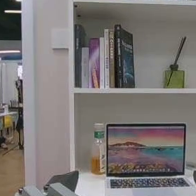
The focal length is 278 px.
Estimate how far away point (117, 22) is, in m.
1.271
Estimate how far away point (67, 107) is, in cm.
130.2
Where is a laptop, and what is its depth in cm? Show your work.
Pixel: (146, 161)
Opposite edges: (107, 162), (185, 162)
Apparent size = 185 - 107 = 78 px
Physical size ~ 29.0 cm
Depth = focal length * physical size / apparent size = 278 * 29.0 / 78 = 103.4 cm
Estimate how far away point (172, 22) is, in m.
1.292
